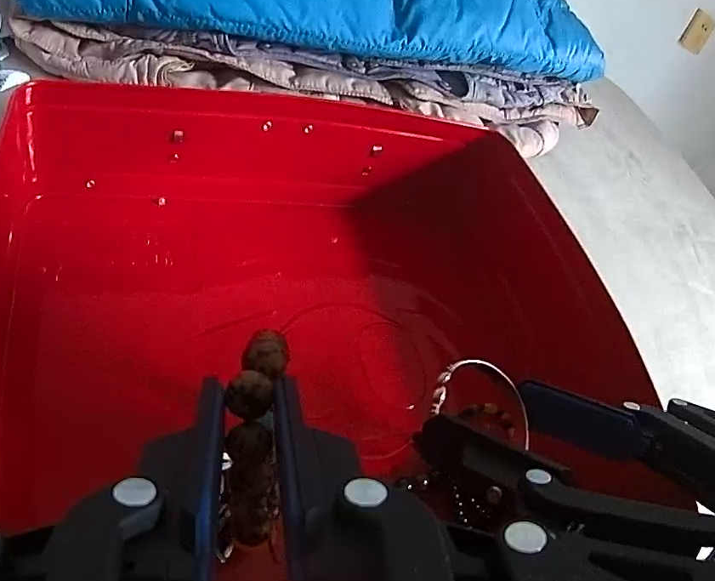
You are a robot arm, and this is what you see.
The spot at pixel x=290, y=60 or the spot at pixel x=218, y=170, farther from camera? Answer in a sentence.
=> Comparing the spot at pixel x=290, y=60 with the spot at pixel x=218, y=170, the object at greater depth is the spot at pixel x=290, y=60.
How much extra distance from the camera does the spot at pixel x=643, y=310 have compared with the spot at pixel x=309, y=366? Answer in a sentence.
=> Compared with the spot at pixel x=309, y=366, the spot at pixel x=643, y=310 is farther from the lens by 13.7 cm.
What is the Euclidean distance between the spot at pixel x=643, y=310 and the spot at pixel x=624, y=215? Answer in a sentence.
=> The spot at pixel x=624, y=215 lies at a distance from the spot at pixel x=643, y=310 of about 12.1 cm.
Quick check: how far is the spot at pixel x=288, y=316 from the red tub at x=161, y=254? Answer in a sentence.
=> The Euclidean distance from the spot at pixel x=288, y=316 to the red tub at x=161, y=254 measures 6.4 cm.
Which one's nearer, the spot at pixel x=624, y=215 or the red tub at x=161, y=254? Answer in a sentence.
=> Depth-wise, of the spot at pixel x=624, y=215 and the red tub at x=161, y=254, the nearer is the red tub at x=161, y=254.
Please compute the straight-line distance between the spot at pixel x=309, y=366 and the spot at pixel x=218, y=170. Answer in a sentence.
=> The estimated distance from the spot at pixel x=218, y=170 to the spot at pixel x=309, y=366 is 10.4 cm.
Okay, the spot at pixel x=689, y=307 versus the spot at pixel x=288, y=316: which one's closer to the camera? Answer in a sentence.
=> The nearer to the camera, of the spot at pixel x=689, y=307 and the spot at pixel x=288, y=316, is the spot at pixel x=288, y=316.
